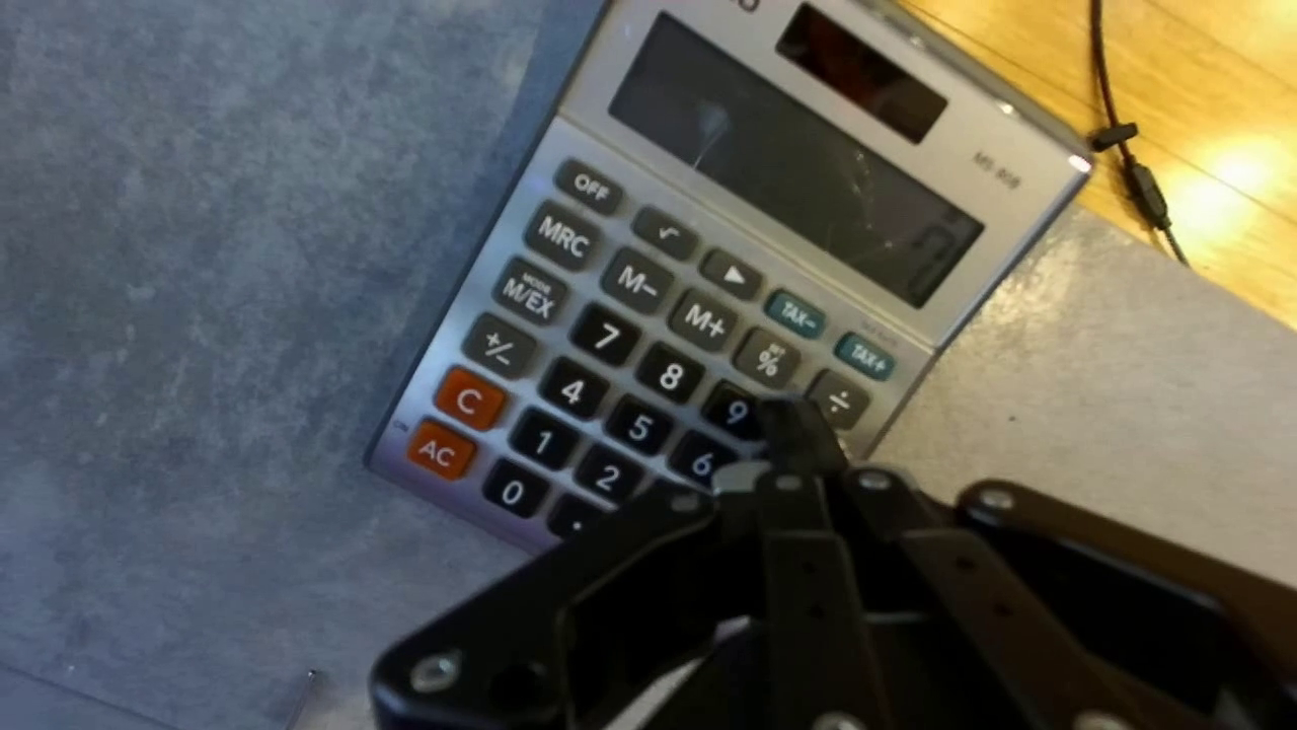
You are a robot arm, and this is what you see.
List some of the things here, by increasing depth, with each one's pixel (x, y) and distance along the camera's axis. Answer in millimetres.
1. silver calculator: [721, 207]; 164 mm
2. black cable: [1143, 189]; 1016 mm

